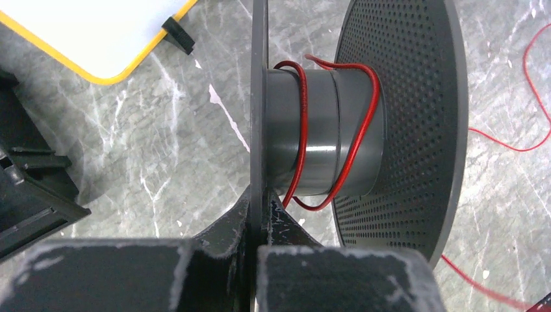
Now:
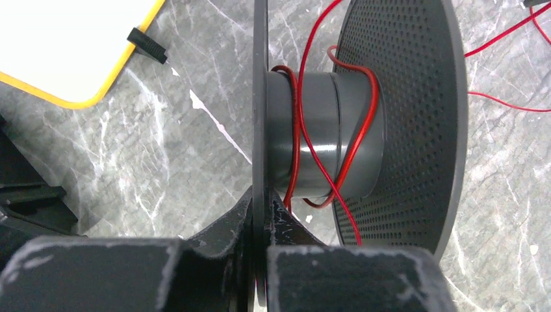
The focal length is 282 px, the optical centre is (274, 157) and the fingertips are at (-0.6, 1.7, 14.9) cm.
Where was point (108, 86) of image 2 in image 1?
[133, 67]
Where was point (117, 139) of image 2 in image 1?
[130, 119]
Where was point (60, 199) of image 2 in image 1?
[64, 169]
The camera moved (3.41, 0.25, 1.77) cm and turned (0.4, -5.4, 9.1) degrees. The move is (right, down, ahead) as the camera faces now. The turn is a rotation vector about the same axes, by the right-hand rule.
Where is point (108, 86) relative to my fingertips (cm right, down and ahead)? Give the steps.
Match in image 1: (133, 67)
Lens distortion: small
With the camera's turn undone = (133, 67) rotated by (-0.4, 5.4, -9.1) degrees = (153, 93)
Shift in x = 153 − 108 = 45 px
Pixels from centre = 153 − 274 = -121 px
Depth = (focal length × move right − pixels from centre × move ahead) ÷ shift = (282 × 3.41 − (-121) × 1.77) ÷ 45 = (961.62 − (-214.17)) ÷ 45 = 1175.79 ÷ 45 = 26.1 cm
Right of the camera ≈ -15.6 cm
Down from the camera ≈ -6.7 cm
From the fingertips = (right, down, depth) − fingertips = (-15.6, -6.7, 26.1) − (-0.6, 1.7, 14.9) = (-15.0, -8.4, 11.2) cm
Between the fingers? no
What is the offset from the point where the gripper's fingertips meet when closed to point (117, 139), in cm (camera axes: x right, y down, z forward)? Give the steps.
Match in image 1: (130, 119)
Lens distortion: small
With the camera's turn undone = (130, 119) rotated by (-0.4, 5.4, -9.1) degrees = (158, 143)
Shift in x = 158 − 117 = 41 px
Pixels from centre = 158 − 274 = -116 px
Depth = (focal length × move right − pixels from centre × move ahead) ÷ shift = (282 × 3.41 − (-116) × 1.77) ÷ 41 = (961.62 − (-205.32)) ÷ 41 = 1166.94 ÷ 41 = 28.5 cm
Right of the camera ≈ -16.1 cm
Down from the camera ≈ -1.9 cm
From the fingertips = (right, down, depth) − fingertips = (-16.1, -1.9, 28.5) − (-0.6, 1.7, 14.9) = (-15.5, -3.6, 13.6) cm
Between the fingers? no
